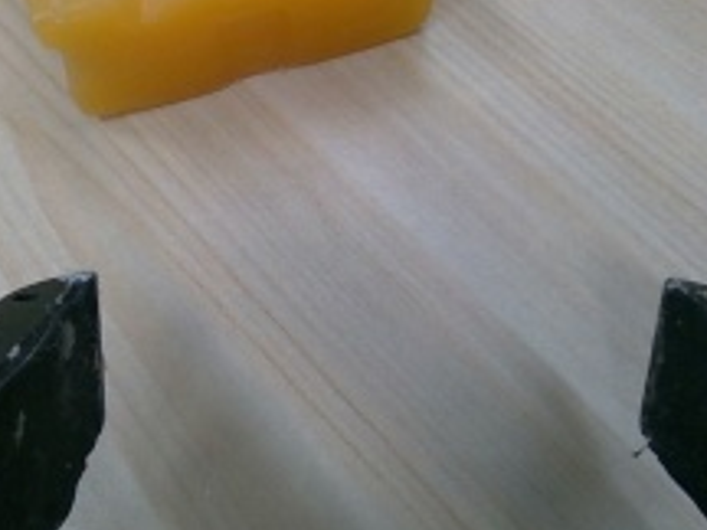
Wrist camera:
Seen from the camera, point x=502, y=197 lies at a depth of fourteen centimetres.
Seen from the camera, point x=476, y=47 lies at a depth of fifteen centimetres.
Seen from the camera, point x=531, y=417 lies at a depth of twelve centimetres.
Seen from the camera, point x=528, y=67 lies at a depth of fourteen centimetres.
